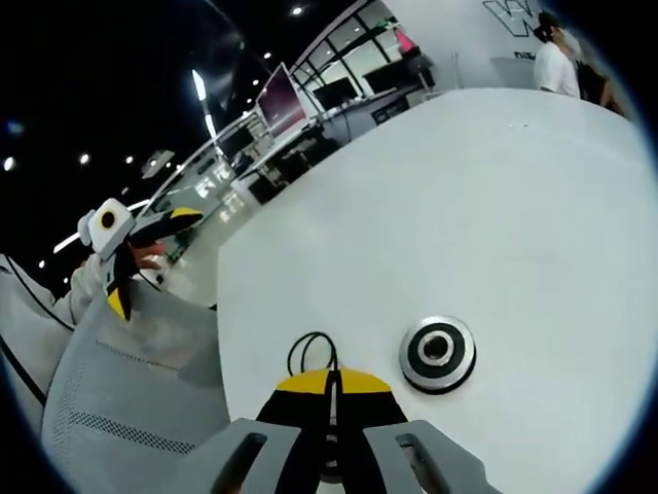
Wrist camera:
Operator: In this picture, how far from the camera is the metal wheel @ (439,353)?
Robot: It's roughly 9.3 cm from the lens.
Operator: How far into the scene is point (206,120), counting from the camera?
Robot: Estimated at 320.7 cm.
Operator: From the camera's point of view, is point (252,198) more than 700 cm away? Return a boolean.
Robot: false
Operator: what's the real distance point (387,213) to point (206,120)
Robot: Around 488.7 cm.
